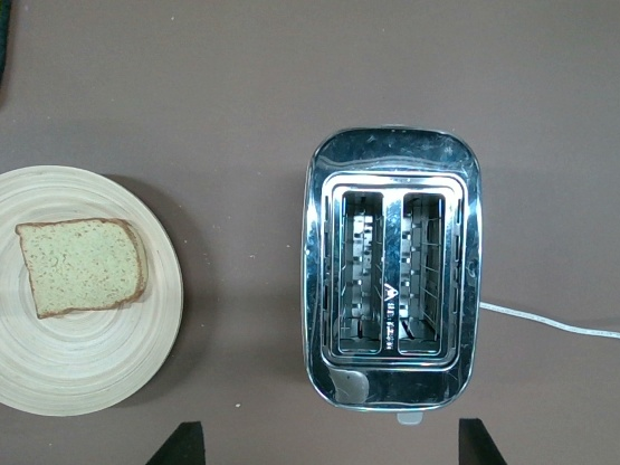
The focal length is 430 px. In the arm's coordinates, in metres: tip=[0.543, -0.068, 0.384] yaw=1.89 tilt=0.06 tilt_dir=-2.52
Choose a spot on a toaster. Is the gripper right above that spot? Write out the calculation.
Toaster: at (393, 206)
Where the gripper would land: (352, 309)
Offset right in the image ≈ 0.038 m
Offset up in the image ≈ 0.100 m
Image right, in the arm's axes = (cos(yaw), sin(yaw)) = (cos(1.89), sin(1.89)) = (-0.314, 0.949)
Image up, in the arm's axes = (-sin(yaw), cos(yaw)) = (-0.949, -0.314)
Move = offset right × image right + offset up × image up = 0.038 × (-0.314, 0.949) + 0.100 × (-0.949, -0.314) = (-0.107, 0.005) m
Target = tip + move = (0.543, -0.068) + (-0.107, 0.005) = (0.436, -0.063) m
Length of the move = √((-0.107)² + 0.005²) = 0.107 m
Lined up (within 0.02 m)? 0.107 ≥ 0.02, so no
